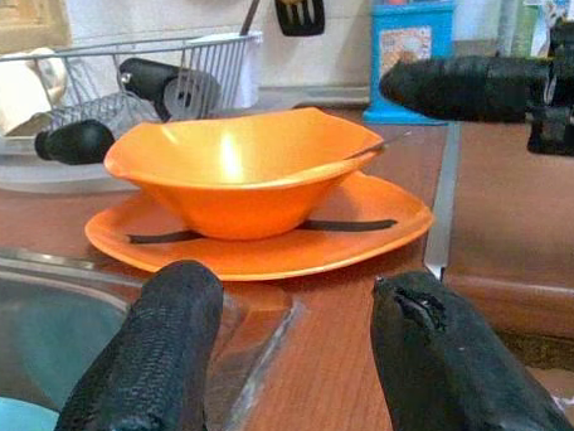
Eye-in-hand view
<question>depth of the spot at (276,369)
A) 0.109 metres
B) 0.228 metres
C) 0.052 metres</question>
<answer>B</answer>
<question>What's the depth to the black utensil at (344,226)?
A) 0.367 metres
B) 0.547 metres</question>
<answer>A</answer>
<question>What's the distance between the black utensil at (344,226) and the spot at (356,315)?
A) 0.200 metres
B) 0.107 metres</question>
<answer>B</answer>
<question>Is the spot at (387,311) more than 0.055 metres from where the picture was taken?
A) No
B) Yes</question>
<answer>B</answer>
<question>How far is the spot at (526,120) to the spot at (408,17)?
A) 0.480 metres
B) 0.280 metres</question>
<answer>A</answer>
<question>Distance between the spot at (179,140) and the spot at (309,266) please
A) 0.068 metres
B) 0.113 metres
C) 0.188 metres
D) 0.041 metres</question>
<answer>C</answer>
